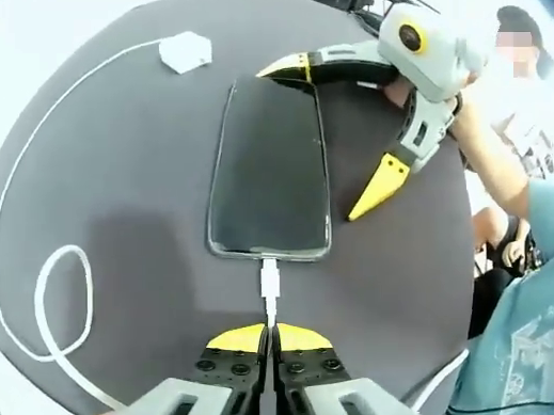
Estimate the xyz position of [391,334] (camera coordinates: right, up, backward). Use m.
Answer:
(0.082, -0.087, -0.126)

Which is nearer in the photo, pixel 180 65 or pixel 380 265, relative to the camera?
pixel 380 265

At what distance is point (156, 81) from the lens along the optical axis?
7.50 inches

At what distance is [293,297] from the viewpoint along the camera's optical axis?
130 millimetres

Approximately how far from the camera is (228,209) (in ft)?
0.475

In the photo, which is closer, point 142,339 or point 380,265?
point 142,339

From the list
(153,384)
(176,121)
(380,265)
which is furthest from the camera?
(176,121)

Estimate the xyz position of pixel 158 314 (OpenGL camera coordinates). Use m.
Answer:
(-0.073, -0.065, -0.114)

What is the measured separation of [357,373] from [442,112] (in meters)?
0.206

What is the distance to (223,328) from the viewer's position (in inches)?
4.63

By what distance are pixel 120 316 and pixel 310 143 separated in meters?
0.183

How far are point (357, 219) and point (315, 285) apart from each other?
0.185ft

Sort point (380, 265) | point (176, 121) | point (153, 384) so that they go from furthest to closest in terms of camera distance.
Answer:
point (176, 121) → point (380, 265) → point (153, 384)

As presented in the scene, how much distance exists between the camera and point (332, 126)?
0.612 ft

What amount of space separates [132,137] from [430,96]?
250mm

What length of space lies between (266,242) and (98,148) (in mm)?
173

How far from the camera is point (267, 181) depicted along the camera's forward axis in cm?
15.5

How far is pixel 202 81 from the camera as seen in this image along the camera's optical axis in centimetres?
19.3

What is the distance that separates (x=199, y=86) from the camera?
0.190 m

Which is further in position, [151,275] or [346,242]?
[346,242]

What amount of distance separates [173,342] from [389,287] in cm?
14.9

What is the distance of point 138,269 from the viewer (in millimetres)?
123

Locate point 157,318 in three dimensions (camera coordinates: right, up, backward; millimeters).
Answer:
(-74, -68, -113)
